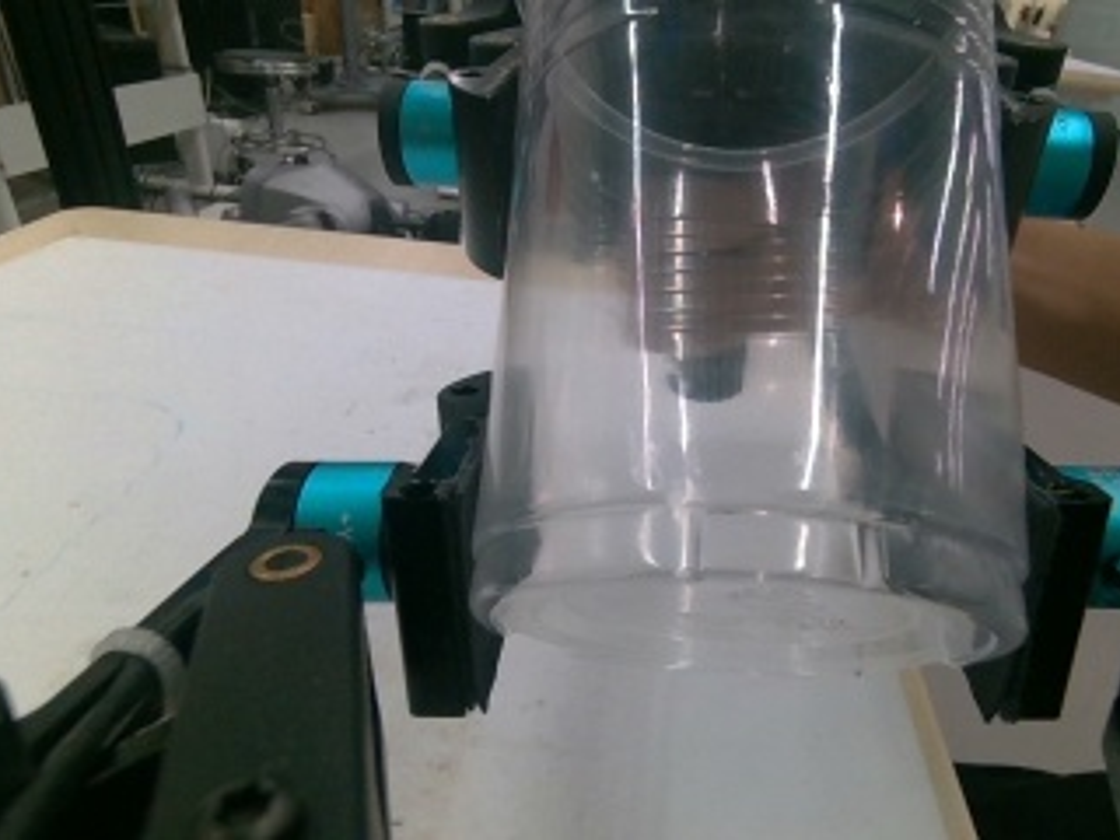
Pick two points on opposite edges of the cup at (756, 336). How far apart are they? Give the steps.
True size ≈ 5.6 cm
Edge pixels: (502, 336), (1013, 336)
Size in the image = 1013 - 502 = 511 px
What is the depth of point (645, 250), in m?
0.08
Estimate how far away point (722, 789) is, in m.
0.22
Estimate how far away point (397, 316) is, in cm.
46.2
